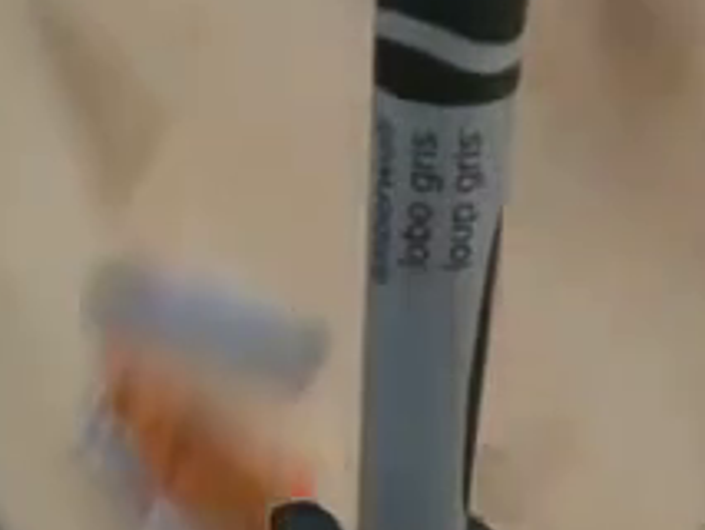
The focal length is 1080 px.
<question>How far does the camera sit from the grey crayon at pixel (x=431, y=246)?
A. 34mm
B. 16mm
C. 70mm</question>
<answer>C</answer>
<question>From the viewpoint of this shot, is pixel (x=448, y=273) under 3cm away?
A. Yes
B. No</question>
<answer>B</answer>
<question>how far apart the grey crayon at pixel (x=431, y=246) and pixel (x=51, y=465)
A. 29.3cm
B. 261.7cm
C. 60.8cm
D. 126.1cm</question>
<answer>A</answer>
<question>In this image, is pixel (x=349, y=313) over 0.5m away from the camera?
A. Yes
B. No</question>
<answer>B</answer>
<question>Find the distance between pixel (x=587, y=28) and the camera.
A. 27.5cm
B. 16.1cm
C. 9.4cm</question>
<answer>A</answer>
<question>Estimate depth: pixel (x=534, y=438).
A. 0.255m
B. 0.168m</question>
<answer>A</answer>
